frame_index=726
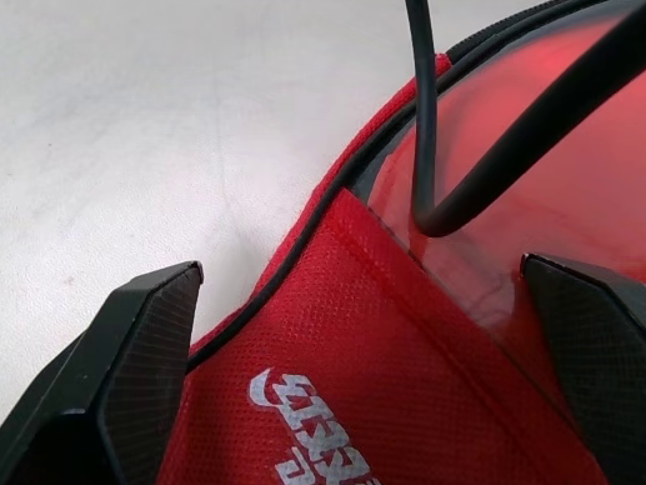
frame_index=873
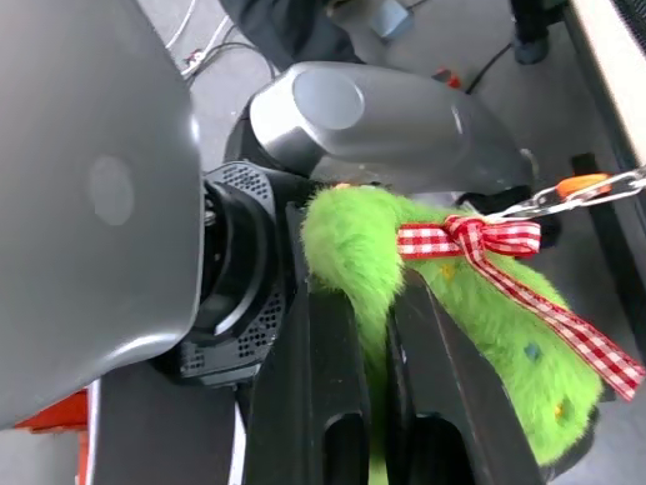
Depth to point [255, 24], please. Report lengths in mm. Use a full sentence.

The camera is separated from point [255, 24] by 828 mm.

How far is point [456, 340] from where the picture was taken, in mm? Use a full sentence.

Point [456, 340] is at a depth of 74 mm.

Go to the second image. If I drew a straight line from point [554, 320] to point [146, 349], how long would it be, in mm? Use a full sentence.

The real-world distance between point [554, 320] and point [146, 349] is approximately 100 mm.

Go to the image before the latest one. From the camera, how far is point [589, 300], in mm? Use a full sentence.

Point [589, 300] sits 79 mm from the camera.

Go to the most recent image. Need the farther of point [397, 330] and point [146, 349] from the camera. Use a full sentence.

Out of point [397, 330] and point [146, 349], the one further from the camera is point [146, 349].

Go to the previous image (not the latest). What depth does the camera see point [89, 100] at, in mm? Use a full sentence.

Measured from the camera, point [89, 100] is 148 mm away.

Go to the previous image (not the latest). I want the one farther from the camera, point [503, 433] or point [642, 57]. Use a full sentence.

Comparing point [642, 57] and point [503, 433], the more distant object is point [503, 433].

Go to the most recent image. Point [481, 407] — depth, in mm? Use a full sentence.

The distance from the camera to point [481, 407] is 65 mm.

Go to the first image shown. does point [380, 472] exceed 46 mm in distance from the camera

yes

